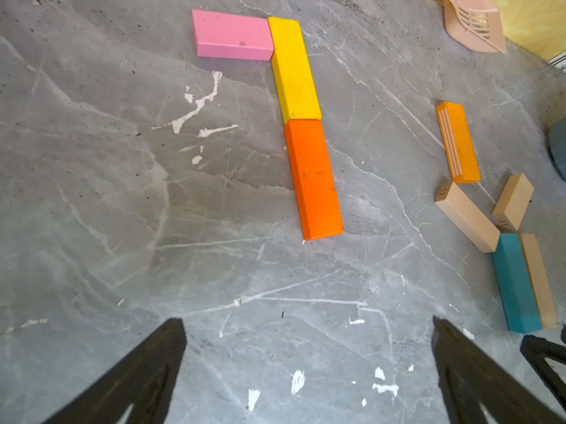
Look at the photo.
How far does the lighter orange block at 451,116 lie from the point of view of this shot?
0.285 m

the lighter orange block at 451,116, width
0.031 m

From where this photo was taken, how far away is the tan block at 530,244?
0.274 m

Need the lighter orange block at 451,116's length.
0.089 m

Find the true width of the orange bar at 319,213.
0.031 m

